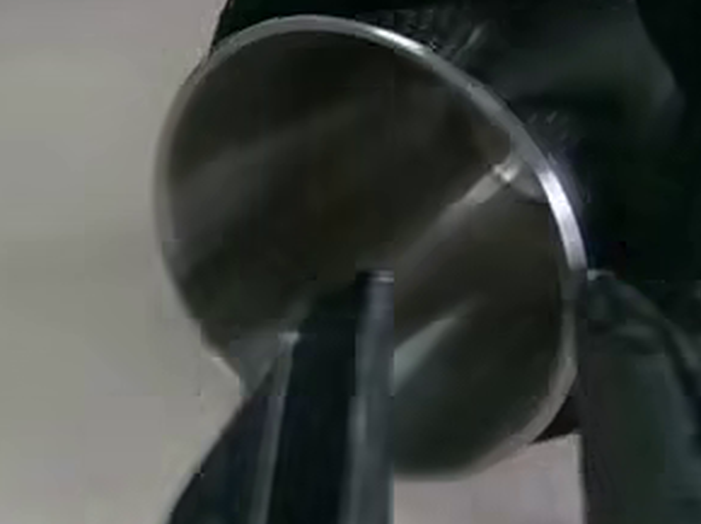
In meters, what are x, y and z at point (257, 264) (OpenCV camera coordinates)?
(-0.013, 0.000, 0.137)

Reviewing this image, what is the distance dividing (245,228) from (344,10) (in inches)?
1.32

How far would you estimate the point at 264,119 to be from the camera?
131 mm

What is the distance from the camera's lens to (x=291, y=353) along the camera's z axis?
0.081 metres

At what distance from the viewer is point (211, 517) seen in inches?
2.58

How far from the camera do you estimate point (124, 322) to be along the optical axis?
0.155 meters

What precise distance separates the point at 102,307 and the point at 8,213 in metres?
0.027

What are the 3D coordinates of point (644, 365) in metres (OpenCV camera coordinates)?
(0.023, 0.008, 0.074)

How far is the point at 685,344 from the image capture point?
75 mm

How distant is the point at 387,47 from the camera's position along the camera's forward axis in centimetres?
12.0

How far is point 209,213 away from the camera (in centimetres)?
13.6

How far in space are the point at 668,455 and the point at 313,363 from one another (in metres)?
0.028

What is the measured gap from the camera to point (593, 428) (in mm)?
85

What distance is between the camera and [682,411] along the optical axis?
0.225 feet

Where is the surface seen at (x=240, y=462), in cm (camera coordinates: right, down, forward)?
(-0.8, 1.4, 6.9)
